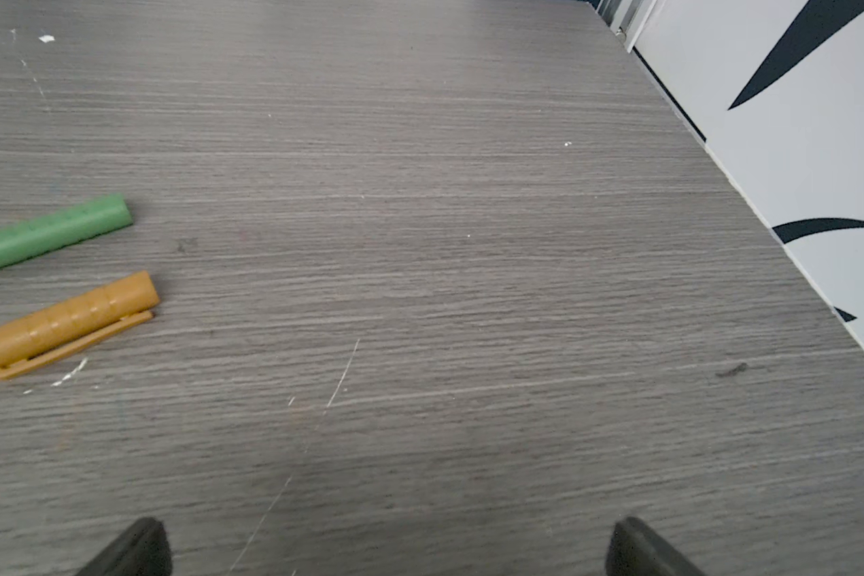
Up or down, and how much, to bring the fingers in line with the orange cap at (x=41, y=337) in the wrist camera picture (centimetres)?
up 0.2 cm
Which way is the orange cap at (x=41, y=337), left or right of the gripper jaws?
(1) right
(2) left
2
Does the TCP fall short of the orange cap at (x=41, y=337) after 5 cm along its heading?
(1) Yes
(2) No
1
